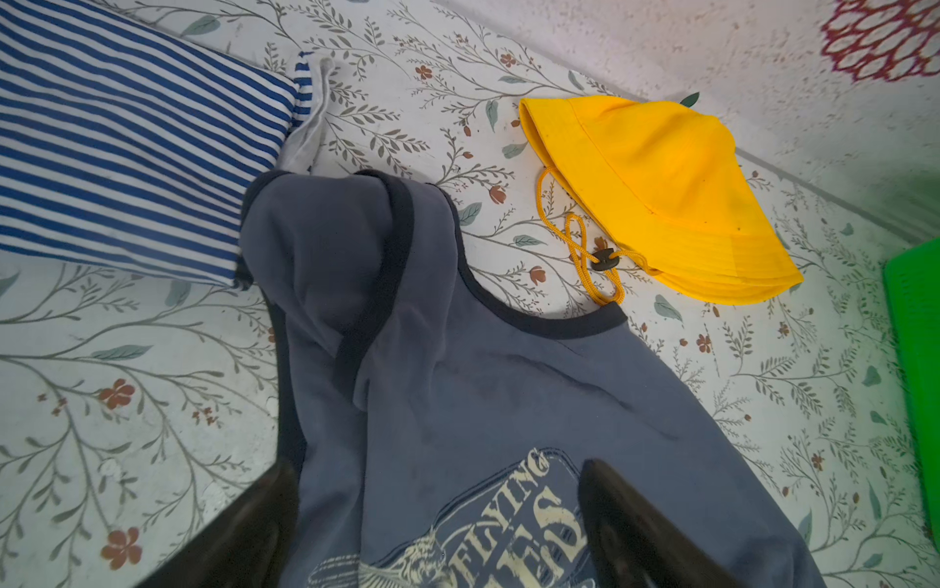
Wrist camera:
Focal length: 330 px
**Right or left: which direction should I push the cloth @ <145, 125> to close its gap with the photo's centre line?**
right

**From the camera's view, which way would the yellow hat have to be slid to move it away from the gripper, left or right?**
right

**Moving sideways, through which edge could the yellow hat leave the frame only after the longer trip: left or right?**
left

